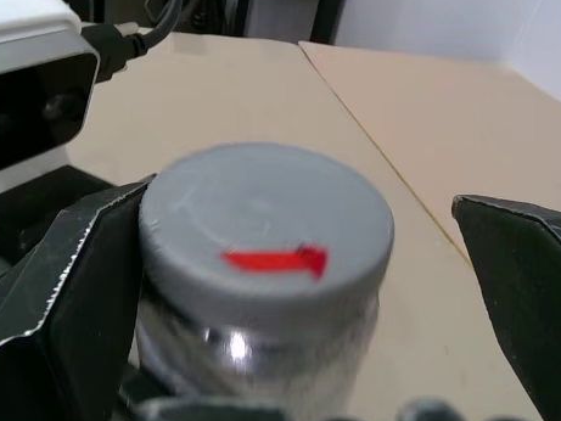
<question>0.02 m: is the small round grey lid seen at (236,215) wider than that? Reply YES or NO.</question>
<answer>YES</answer>
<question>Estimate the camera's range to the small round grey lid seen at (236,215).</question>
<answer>8.2 cm</answer>
